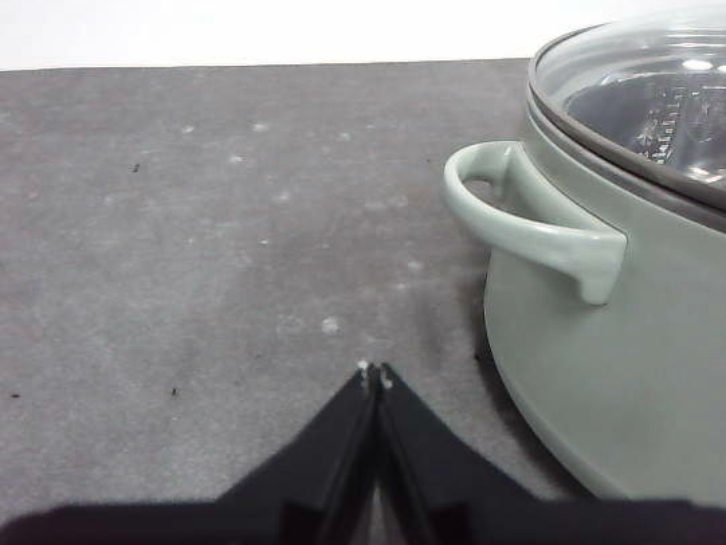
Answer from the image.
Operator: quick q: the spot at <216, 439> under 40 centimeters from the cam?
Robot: yes
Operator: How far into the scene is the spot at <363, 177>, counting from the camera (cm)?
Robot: That's 47.2 centimeters.
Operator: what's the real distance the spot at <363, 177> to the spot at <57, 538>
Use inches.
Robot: Around 16.9 inches, point to point.
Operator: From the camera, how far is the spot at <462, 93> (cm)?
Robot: It's about 62.9 centimeters away.
